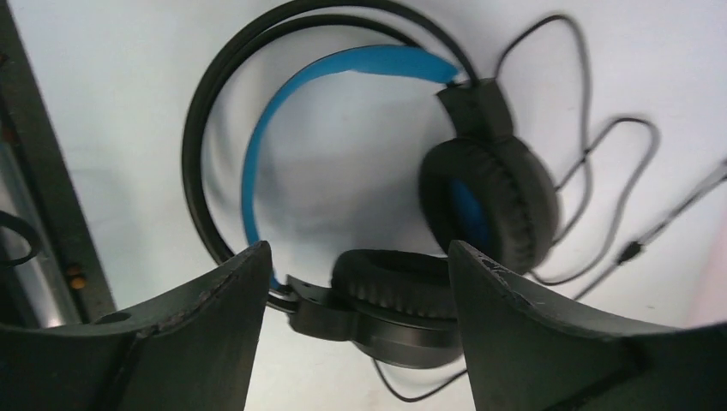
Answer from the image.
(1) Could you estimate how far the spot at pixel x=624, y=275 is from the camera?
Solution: 17.7 inches
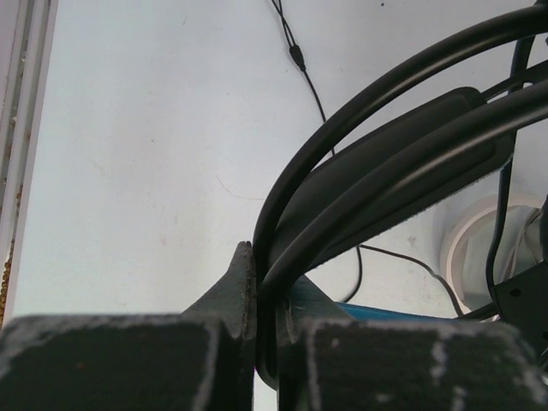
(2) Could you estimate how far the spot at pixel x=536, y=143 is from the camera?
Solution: 20.6 inches
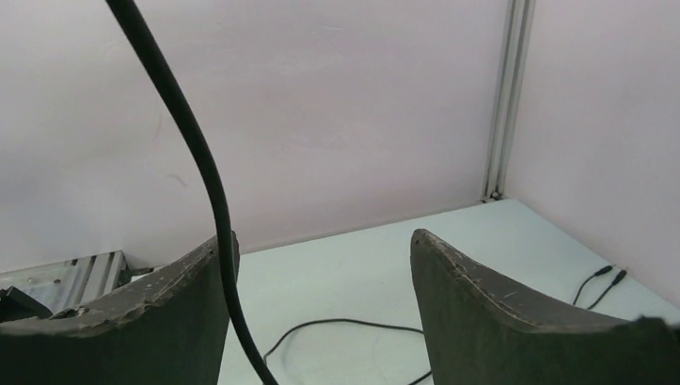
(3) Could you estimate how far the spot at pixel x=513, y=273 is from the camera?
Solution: 23.8 inches
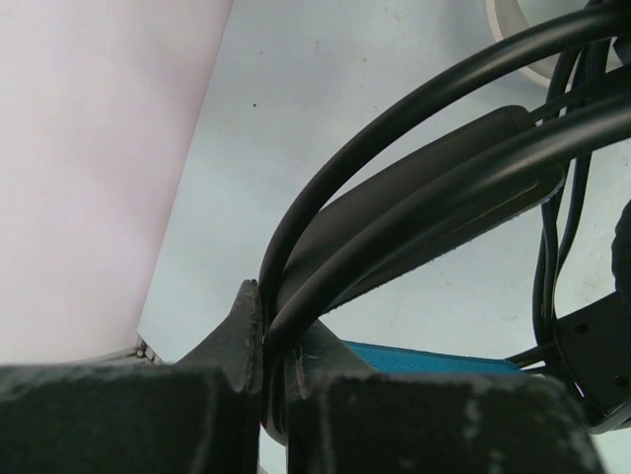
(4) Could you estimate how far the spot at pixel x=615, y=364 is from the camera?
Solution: 6.5 inches
